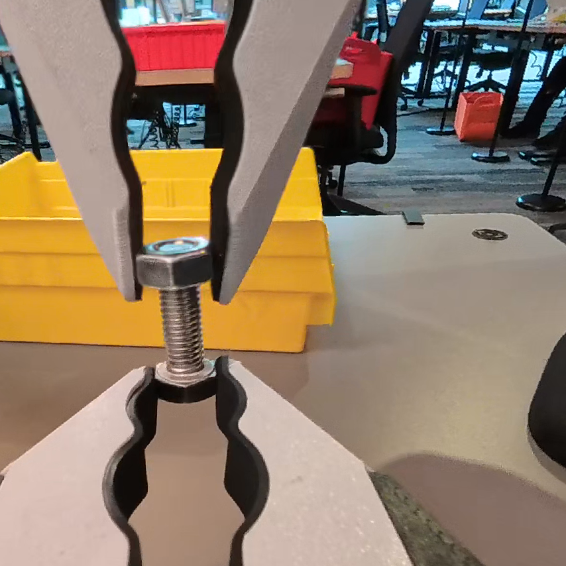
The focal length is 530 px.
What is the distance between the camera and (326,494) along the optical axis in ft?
0.281

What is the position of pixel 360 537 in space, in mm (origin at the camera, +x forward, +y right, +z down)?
(77, 12, 39)

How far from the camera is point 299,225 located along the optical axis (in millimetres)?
358

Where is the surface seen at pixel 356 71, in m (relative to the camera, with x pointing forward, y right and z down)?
(2.314, 0.233, -0.712)

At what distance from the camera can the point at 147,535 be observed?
23.6 centimetres

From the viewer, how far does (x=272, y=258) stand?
0.370m

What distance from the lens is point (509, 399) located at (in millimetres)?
369

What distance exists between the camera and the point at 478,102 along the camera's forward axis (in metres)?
4.908

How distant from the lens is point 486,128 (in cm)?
495.9

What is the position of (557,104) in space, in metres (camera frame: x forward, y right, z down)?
(5.440, 2.167, -1.307)

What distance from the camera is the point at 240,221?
12.4 cm

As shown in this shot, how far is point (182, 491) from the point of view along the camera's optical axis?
0.875 ft
